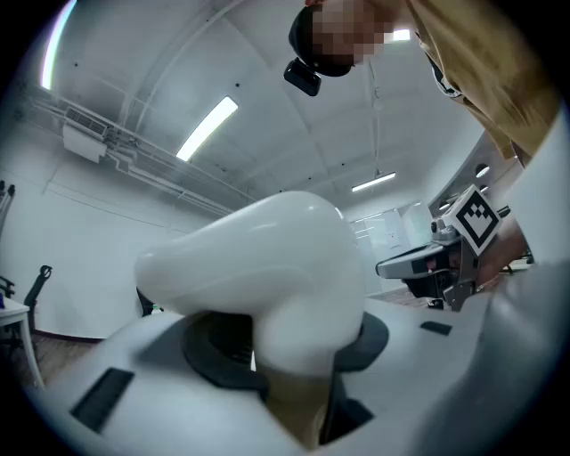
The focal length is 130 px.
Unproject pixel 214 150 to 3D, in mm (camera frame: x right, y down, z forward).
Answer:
(-1602, -1770, 2629)

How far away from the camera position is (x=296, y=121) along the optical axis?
235.3 centimetres

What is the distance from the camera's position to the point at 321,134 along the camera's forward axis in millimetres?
2709

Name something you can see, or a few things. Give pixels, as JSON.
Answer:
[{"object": "soap dish", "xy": [258, 259]}]

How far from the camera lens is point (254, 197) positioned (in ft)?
14.28

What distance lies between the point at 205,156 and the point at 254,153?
1.19m

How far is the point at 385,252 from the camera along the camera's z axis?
3649 mm

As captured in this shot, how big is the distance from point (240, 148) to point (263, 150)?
0.53m

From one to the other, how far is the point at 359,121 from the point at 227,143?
3.03m

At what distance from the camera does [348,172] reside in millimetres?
3633

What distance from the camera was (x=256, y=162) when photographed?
3.25 metres

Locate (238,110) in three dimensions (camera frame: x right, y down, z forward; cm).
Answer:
(-84.6, -214.8, 194.7)

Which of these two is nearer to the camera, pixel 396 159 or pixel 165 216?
pixel 165 216

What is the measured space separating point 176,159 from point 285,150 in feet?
8.01

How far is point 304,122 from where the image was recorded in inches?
94.48

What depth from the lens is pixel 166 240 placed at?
7.108 feet

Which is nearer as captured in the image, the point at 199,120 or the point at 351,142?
the point at 199,120

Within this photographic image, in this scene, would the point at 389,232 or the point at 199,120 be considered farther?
the point at 389,232
